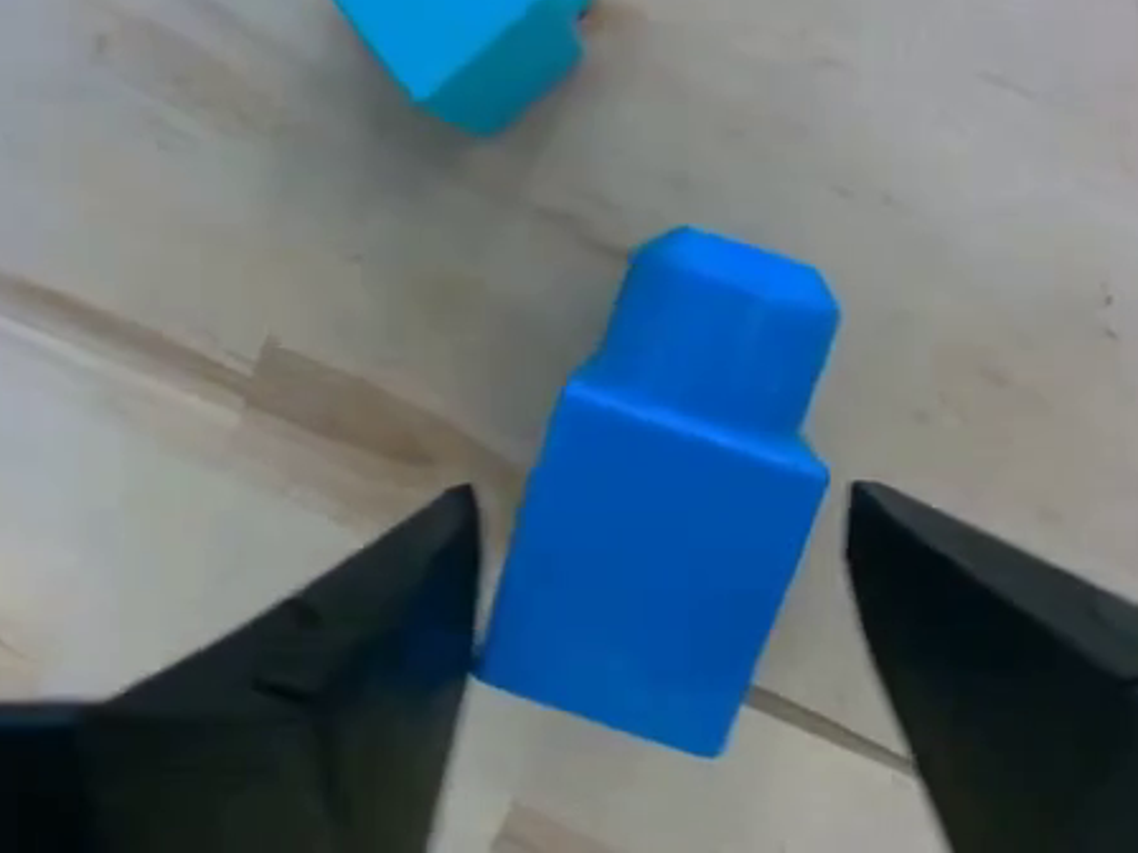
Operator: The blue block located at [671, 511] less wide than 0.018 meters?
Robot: No.
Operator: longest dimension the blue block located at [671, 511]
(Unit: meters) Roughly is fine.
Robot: Approximately 0.06 meters.
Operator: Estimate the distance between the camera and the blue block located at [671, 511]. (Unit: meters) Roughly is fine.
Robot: Approximately 0.09 meters.
